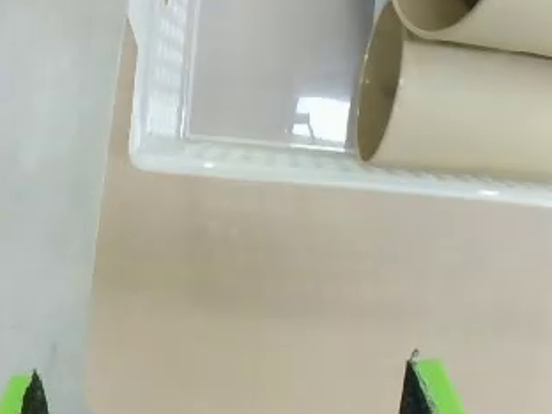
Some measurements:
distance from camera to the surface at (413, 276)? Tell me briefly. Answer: Along the camera's viewing axis, the surface at (413, 276) is 37.4 cm out.
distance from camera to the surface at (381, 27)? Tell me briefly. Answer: Along the camera's viewing axis, the surface at (381, 27) is 33.0 cm out.
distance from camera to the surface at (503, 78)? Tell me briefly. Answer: Along the camera's viewing axis, the surface at (503, 78) is 27.3 cm out.
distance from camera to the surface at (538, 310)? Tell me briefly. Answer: Along the camera's viewing axis, the surface at (538, 310) is 37.7 cm out.
